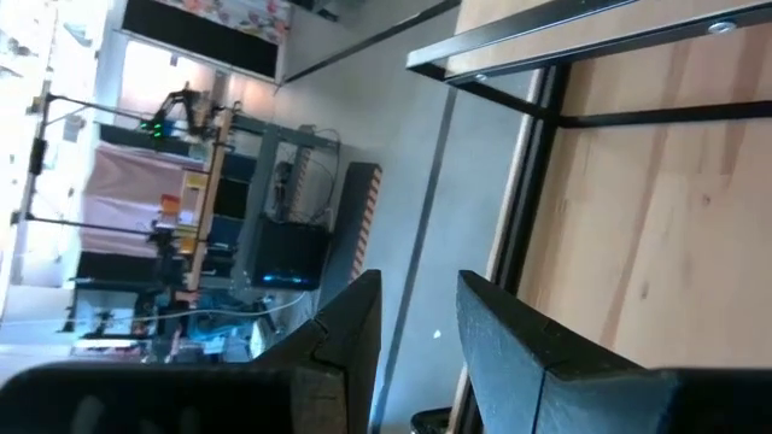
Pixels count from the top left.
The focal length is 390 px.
How should I move, left or right, to get my gripper in line with the black metal frame rail at (521, 216)?
Right.

How far does the arm still need to advance before the fingertips are even with the black metal frame rail at (521, 216)?
25.0 cm.

